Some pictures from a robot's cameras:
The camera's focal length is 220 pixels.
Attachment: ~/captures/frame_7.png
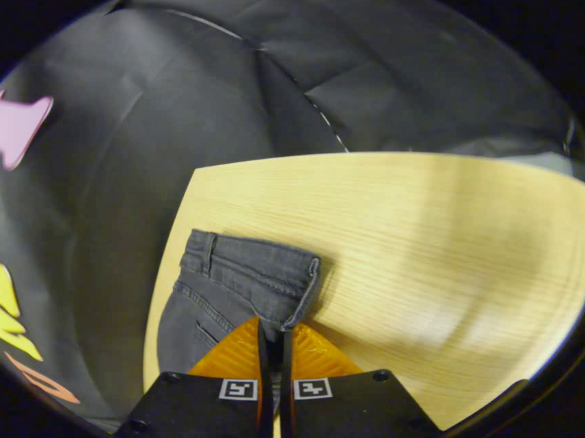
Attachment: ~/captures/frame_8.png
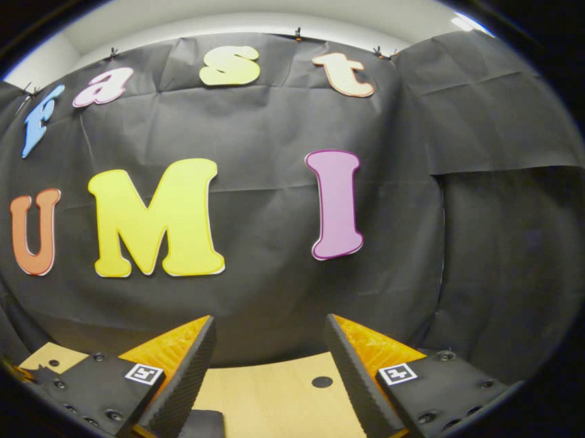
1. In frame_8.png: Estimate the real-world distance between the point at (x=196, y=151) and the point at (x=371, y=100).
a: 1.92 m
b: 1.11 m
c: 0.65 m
c
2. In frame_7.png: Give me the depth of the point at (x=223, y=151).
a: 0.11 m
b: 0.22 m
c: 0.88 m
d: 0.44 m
d
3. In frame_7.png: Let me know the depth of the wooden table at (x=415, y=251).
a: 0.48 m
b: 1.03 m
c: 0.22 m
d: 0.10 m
d
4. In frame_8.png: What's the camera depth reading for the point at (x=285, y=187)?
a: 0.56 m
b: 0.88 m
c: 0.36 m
a
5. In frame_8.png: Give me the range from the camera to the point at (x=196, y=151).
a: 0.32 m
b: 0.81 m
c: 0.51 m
c
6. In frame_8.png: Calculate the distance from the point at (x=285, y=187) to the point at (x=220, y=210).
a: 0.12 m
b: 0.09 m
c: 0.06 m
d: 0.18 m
d
